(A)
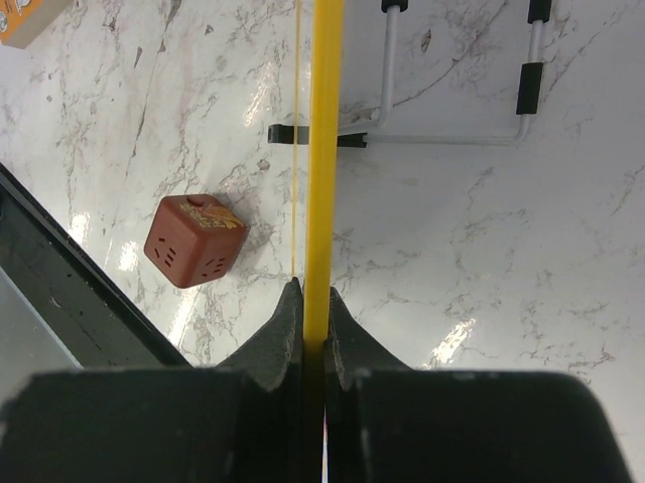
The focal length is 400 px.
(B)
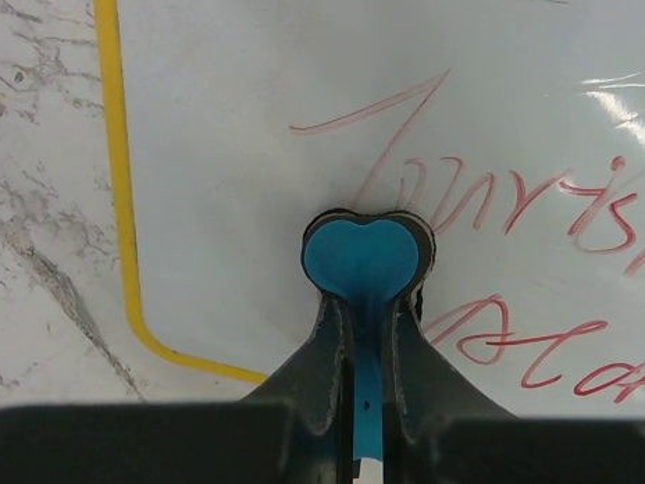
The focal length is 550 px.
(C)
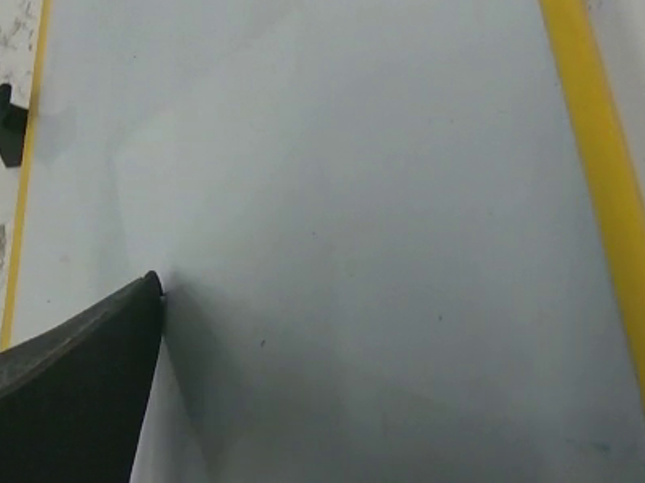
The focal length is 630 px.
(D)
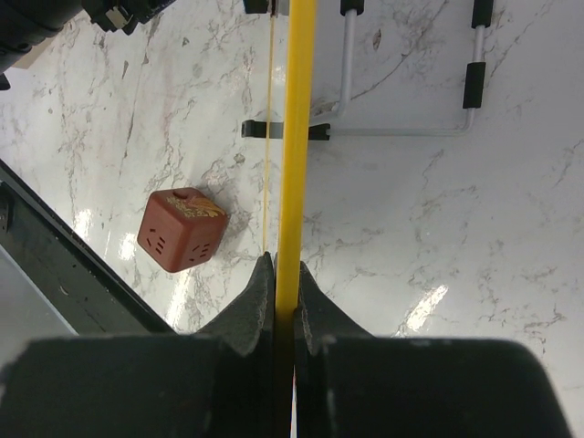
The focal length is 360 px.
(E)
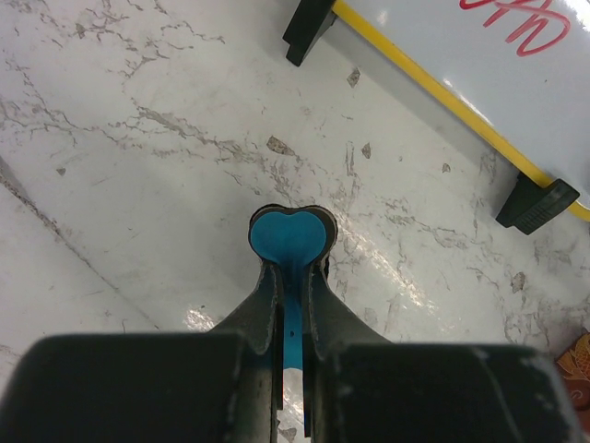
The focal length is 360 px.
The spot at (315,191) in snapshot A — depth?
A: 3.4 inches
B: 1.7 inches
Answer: A
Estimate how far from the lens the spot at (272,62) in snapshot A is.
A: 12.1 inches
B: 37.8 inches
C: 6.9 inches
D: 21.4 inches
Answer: A
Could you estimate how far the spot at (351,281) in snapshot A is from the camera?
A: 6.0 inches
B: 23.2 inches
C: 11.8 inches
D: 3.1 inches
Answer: C
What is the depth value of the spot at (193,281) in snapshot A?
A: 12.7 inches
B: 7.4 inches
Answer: A
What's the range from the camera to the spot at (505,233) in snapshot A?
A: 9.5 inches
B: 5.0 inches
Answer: A
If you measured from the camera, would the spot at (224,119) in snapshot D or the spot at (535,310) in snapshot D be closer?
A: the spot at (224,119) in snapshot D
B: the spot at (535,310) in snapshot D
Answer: B
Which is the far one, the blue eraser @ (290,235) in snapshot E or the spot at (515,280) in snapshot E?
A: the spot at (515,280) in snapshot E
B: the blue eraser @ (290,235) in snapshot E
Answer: A
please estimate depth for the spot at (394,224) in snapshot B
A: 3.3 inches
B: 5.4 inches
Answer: B
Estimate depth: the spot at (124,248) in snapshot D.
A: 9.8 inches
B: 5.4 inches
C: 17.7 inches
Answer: C
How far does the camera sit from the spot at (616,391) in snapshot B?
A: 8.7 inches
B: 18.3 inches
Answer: A
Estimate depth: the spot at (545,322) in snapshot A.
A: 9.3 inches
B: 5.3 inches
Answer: A
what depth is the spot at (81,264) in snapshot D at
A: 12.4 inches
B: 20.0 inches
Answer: B
